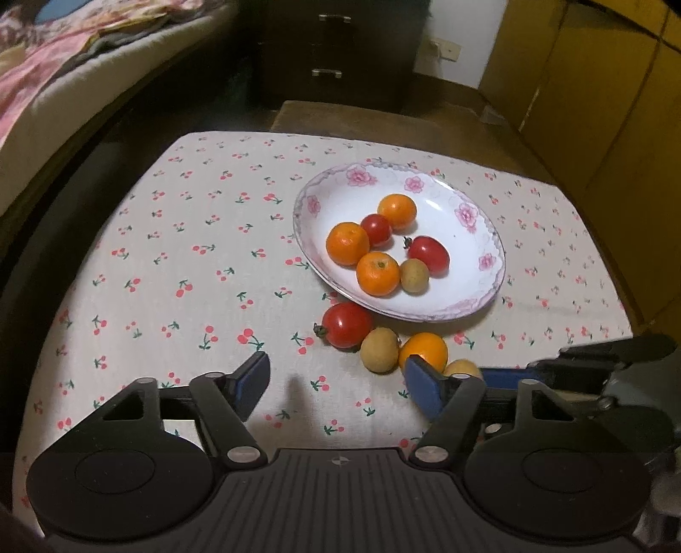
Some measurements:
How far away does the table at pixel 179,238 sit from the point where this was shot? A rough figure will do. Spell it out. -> ten inches
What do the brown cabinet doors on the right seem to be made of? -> Wood
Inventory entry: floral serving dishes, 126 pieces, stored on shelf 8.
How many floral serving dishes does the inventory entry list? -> The entry lists 126 pieces.
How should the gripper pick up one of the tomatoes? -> Close the fingers gently around its sides so the soft skin isn't crushed.
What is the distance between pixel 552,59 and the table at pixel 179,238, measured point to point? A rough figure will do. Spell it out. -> forty-eight inches
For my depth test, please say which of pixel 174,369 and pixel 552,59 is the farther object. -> pixel 552,59
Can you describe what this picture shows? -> A gripper faces a table with a cherry-patterned cloth, where a floral-rimmed dish holds small oranges, tomatoes and brownish round fruits, with more fruit beside it and another robot arm or gripper at the right.
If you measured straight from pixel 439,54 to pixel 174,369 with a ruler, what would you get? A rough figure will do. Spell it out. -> sixty-one inches
